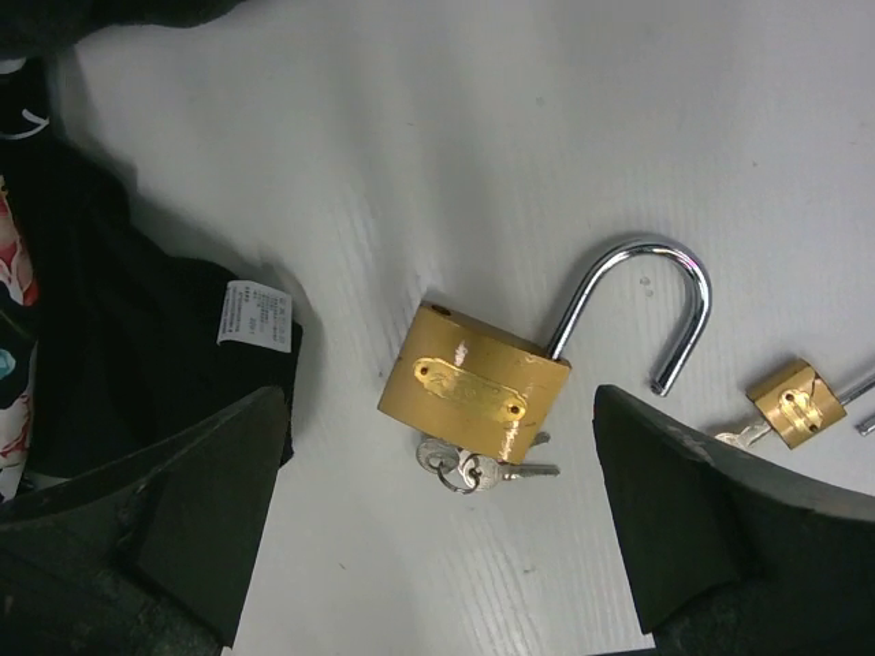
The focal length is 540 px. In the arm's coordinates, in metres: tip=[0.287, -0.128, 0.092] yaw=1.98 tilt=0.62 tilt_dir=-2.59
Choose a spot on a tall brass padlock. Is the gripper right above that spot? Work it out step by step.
Tall brass padlock: at (469, 383)
Spot straight below the gripper: (454, 333)
Offset right in the image ≈ 0.006 m
Offset up in the image ≈ -0.021 m
Image right, in the arm's axes = (cos(yaw), sin(yaw)) = (cos(1.98), sin(1.98)) = (-0.398, 0.917)
Image up, in the arm's axes = (-sin(yaw), cos(yaw)) = (-0.917, -0.398)
Move = offset right * image right + offset up * image up = 0.006 * (-0.398, 0.917) + (-0.021) * (-0.917, -0.398) = (0.017, 0.014) m
Target = tip + move = (0.287, -0.128) + (0.017, 0.014) = (0.304, -0.114) m
Distance to move = sqrt(0.017^2 + 0.014^2) = 0.022 m
Lined up (within 0.02 m)? 0.022 >= 0.02, so no
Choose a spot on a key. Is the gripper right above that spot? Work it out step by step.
Key: at (484, 472)
Spot straight below the gripper: (454, 333)
Offset right in the image ≈ 0.012 m
Offset up in the image ≈ -0.071 m
Image right, in the arm's axes = (cos(yaw), sin(yaw)) = (cos(1.98), sin(1.98)) = (-0.398, 0.917)
Image up, in the arm's axes = (-sin(yaw), cos(yaw)) = (-0.917, -0.398)
Move = offset right * image right + offset up * image up = 0.012 * (-0.398, 0.917) + (-0.071) * (-0.917, -0.398) = (0.060, 0.039) m
Target = tip + move = (0.287, -0.128) + (0.060, 0.039) = (0.347, -0.089) m
Distance to move = sqrt(0.060^2 + 0.039^2) = 0.072 m
Lined up (within 0.02 m)? 0.072 >= 0.02, so no
